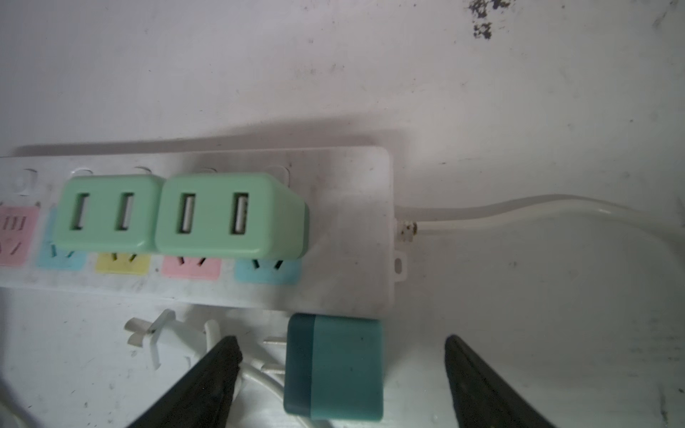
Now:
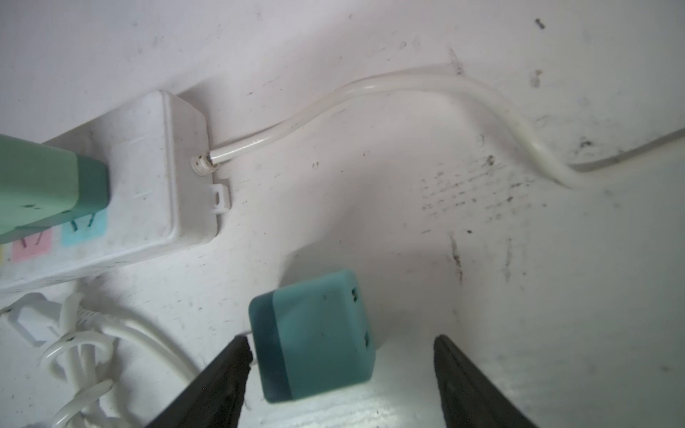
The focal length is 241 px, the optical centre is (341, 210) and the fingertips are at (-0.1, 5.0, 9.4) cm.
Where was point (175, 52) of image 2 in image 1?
[357, 89]
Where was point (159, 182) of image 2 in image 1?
[378, 252]
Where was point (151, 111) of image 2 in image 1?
[375, 169]
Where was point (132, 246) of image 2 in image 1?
[333, 311]
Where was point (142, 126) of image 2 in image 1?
[360, 180]
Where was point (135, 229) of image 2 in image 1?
[340, 293]
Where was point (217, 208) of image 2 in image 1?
[398, 278]
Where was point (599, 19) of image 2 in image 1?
out of view
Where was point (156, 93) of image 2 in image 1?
[382, 151]
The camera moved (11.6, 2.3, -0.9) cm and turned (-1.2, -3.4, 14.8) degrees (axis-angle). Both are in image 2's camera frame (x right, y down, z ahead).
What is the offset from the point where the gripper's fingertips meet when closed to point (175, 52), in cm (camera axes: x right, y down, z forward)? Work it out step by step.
Same point in image 1: (357, 89)
Lens distortion: small
With the camera's turn undone = (357, 89) rotated by (1.2, 3.4, -14.8) degrees = (339, 81)
Disparity in x = 339 - 175 = 164 px
Pixels from centre = 339 - 341 = -2 px
Depth = (focal length * move right - pixels from centre * move ahead) / disparity = (241 * 11.6 - (-2) * (-0.9)) / 164 = (2795.6 - 1.8) / 164 = 2793.8 / 164 = 17.0 cm
Right of the camera ~ -11.7 cm
Down from the camera ~ -10.4 cm
Offset = (right, down, depth) - fingertips = (-11.7, -10.4, 17.0) - (-0.1, 5.0, 9.4) = (-11.6, -15.4, 7.6) cm
Between the fingers? no
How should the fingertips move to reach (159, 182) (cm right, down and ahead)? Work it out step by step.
Same point in image 1: (378, 252)
Lens distortion: small
With the camera's turn undone = (378, 252) rotated by (1.2, 3.4, -14.8) degrees = (401, 235)
Disparity in x = 401 - 159 = 242 px
Pixels from centre = 401 - 341 = 60 px
Depth = (focal length * move right - pixels from centre * move ahead) / disparity = (241 * 11.6 - 60 * (-0.9)) / 242 = (2795.6 - (-54)) / 242 = 2849.6 / 242 = 11.8 cm
Right of the camera = (x - centre x) * depth / focal length = (159 - 341) * 11.8 / 241 = -8.9 cm
Down from the camera = (y - centre y) * depth / focal length = (182 - 210) * 11.8 / 241 = -1.4 cm
Offset = (right, down, depth) - fingertips = (-8.9, -1.4, 11.8) - (-0.1, 5.0, 9.4) = (-8.8, -6.4, 2.4) cm
Between the fingers? no
